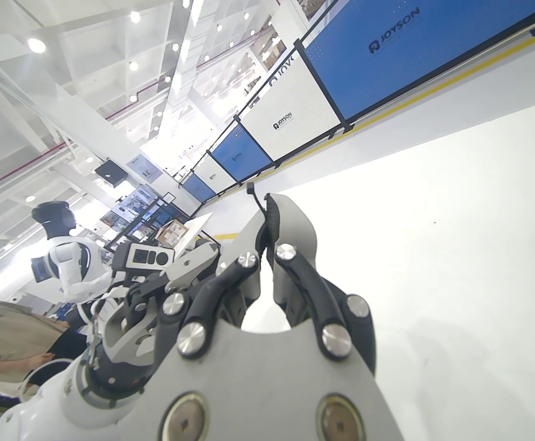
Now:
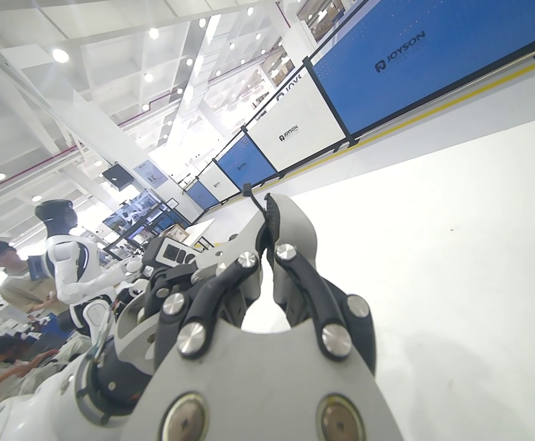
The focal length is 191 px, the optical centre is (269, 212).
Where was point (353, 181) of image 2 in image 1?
[348, 174]
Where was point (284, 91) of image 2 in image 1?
[277, 75]
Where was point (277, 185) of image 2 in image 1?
[273, 175]
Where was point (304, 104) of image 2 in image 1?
[297, 90]
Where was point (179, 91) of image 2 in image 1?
[167, 79]
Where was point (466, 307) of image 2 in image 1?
[449, 298]
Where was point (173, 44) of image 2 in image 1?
[156, 28]
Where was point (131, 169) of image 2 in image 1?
[124, 165]
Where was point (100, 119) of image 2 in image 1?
[86, 113]
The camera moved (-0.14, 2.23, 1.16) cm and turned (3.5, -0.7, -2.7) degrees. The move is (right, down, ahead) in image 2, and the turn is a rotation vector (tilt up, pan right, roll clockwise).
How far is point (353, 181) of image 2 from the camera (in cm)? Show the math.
Same point in image 1: (348, 174)
Lens distortion: small
Without the rotation = (348, 174) rotated by (-3.5, 0.7, 2.7) degrees = (351, 190)
Parallax in y = 190 - 181 = 9 px, too small to triangulate
Depth by eye ≈ 51.3 cm
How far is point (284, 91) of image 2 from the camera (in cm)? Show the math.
Same point in image 1: (277, 75)
Lens distortion: small
Without the rotation = (277, 75) rotated by (-3.5, 0.7, 2.7) degrees = (285, 92)
Parallax in x = 285 - 284 = 1 px, too small to triangulate
Depth by eye ≈ 238.4 cm
